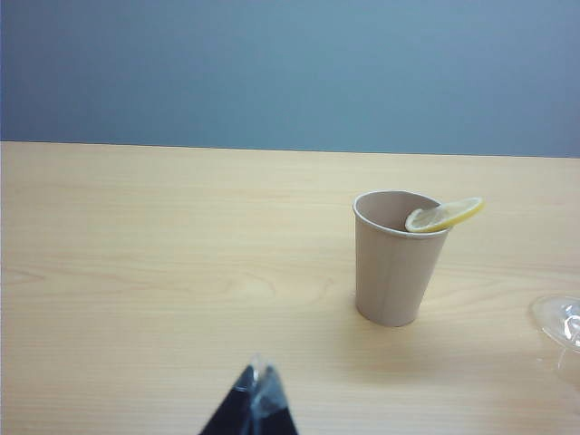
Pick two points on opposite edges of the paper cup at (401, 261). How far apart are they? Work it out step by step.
Actual size ≈ 11.1 cm
Opposite edges: (400, 190), (403, 325)
Size in the image = sqrt((403 - 400)^2 + (325 - 190)^2) = 135 px
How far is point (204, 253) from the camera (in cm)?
42.4
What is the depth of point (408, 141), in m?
0.72
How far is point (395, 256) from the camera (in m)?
0.29
